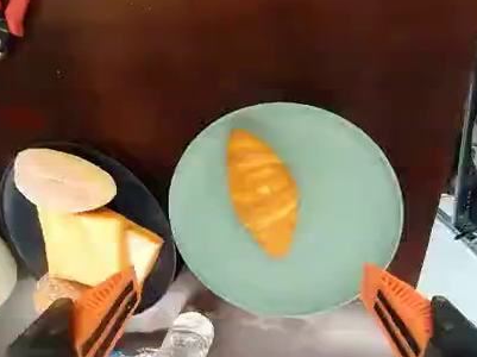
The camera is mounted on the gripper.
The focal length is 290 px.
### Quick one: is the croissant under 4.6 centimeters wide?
No

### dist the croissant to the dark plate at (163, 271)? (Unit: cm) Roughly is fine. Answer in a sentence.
The direct distance between the croissant and the dark plate at (163, 271) works out to 19 centimeters.

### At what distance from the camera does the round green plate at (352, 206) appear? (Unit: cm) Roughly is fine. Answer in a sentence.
In camera coordinates, the round green plate at (352, 206) has a depth of 30 centimeters.

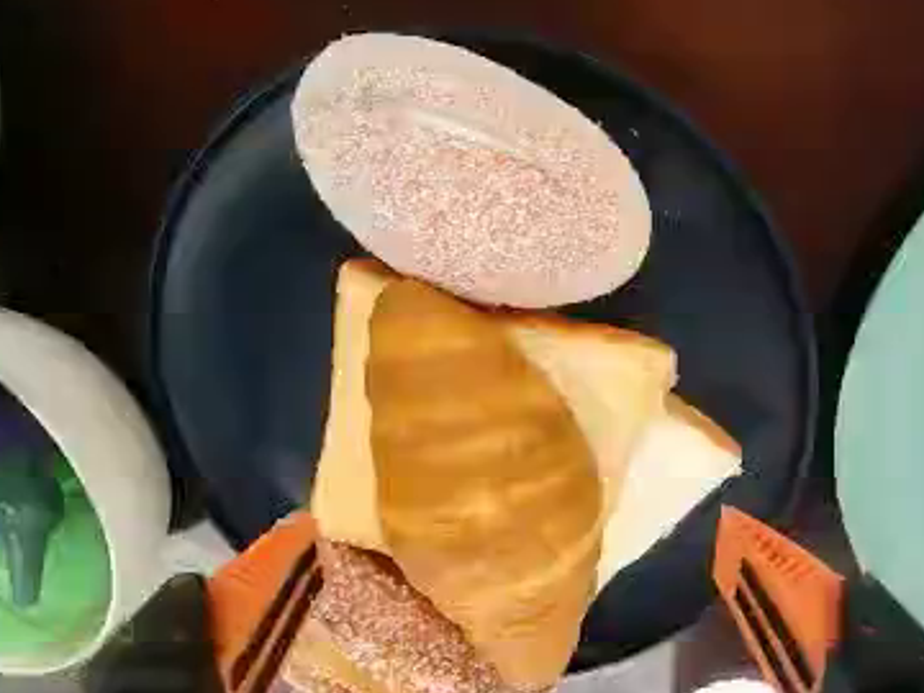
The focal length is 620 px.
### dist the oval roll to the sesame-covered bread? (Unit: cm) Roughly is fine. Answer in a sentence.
The direct distance between the oval roll and the sesame-covered bread works out to 18 centimeters.

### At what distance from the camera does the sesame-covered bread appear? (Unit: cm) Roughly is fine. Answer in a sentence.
In camera coordinates, the sesame-covered bread has a depth of 22 centimeters.

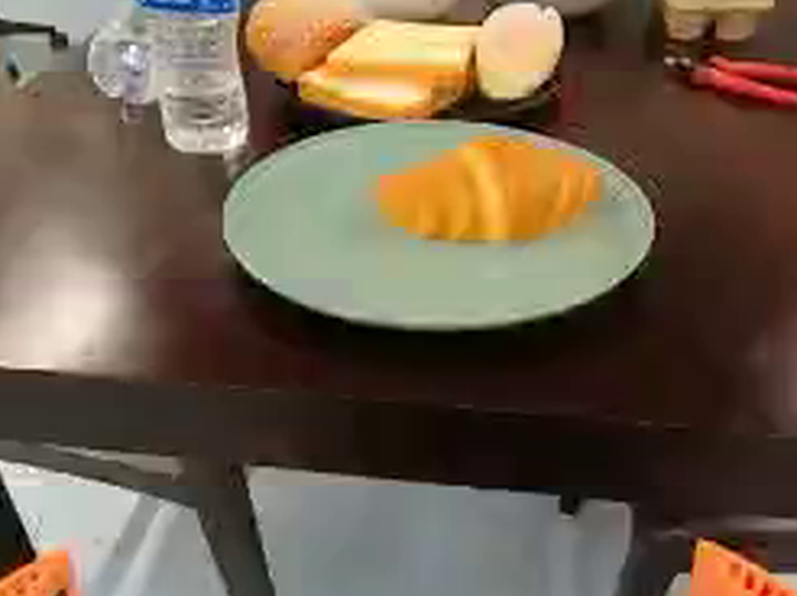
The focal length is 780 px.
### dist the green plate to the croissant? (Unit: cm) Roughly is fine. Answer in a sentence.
The direct distance between the green plate and the croissant works out to 10 centimeters.

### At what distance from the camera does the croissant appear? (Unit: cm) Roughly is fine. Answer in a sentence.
In camera coordinates, the croissant has a depth of 44 centimeters.

